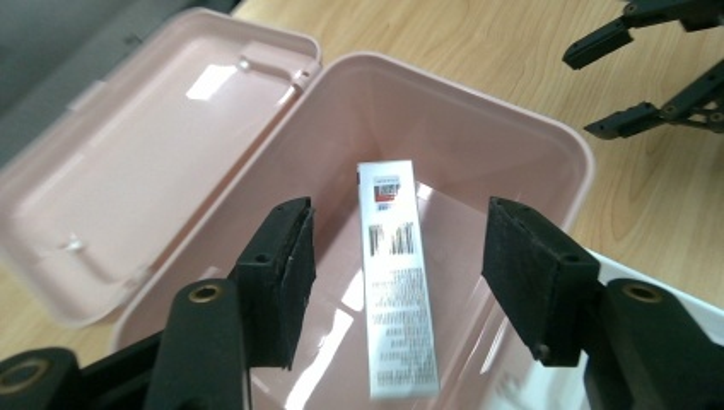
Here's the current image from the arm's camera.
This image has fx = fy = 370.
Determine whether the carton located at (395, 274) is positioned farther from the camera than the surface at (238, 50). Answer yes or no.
No
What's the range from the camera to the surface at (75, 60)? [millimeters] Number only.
1295
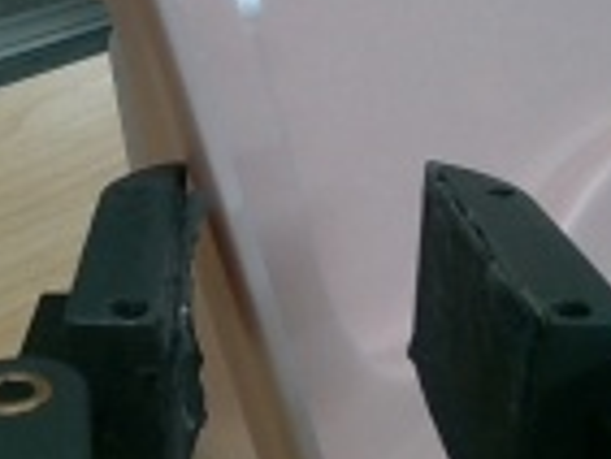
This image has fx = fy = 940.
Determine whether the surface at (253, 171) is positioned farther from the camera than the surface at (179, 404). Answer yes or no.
Yes
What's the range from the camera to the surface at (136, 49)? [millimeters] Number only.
115
